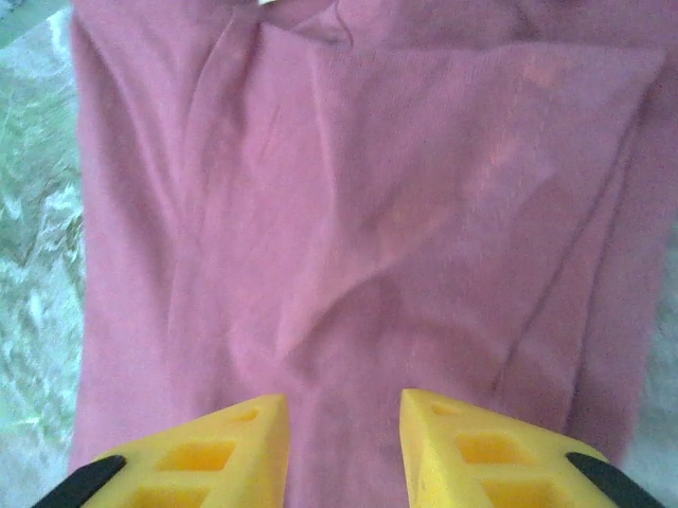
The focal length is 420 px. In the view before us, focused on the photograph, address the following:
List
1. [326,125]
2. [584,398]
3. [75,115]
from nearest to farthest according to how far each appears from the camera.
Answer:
[584,398], [326,125], [75,115]

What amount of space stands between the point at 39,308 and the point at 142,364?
10.6 cm

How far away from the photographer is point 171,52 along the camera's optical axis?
171 millimetres

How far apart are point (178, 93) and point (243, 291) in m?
0.087

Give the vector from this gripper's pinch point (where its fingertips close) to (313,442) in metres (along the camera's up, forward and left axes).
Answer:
(-0.027, 0.042, 0.010)

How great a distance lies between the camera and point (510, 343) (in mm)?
102

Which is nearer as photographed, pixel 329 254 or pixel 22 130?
pixel 329 254

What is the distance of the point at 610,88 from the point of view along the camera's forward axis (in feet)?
0.292

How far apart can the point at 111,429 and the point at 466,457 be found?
7.71 inches

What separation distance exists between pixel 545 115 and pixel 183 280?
141mm

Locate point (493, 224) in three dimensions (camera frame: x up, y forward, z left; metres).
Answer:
(0.007, 0.103, -0.038)

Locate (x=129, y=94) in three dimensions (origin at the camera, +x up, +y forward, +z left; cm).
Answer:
(7.3, 18.8, 9.6)

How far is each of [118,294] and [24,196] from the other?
0.115 meters

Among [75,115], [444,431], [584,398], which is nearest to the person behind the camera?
[444,431]

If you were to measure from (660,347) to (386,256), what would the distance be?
0.066 meters

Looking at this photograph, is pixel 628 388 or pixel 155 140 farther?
pixel 155 140

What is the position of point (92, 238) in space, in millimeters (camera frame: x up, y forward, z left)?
(8, 208, 126)

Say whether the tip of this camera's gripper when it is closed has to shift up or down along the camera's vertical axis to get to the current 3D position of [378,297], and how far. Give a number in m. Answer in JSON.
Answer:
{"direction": "up", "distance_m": 0.023}

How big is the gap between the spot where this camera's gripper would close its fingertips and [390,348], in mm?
31

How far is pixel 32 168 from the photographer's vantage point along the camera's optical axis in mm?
244

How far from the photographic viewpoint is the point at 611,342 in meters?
0.090

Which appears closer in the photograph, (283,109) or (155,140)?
(283,109)

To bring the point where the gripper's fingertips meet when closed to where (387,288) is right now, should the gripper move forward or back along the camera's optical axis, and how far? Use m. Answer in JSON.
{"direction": "forward", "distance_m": 0.026}

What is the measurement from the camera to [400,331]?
0.118 meters

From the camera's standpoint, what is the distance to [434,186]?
0.366 ft

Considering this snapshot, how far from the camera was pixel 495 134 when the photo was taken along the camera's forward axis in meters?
0.102

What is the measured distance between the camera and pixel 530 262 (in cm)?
9.9
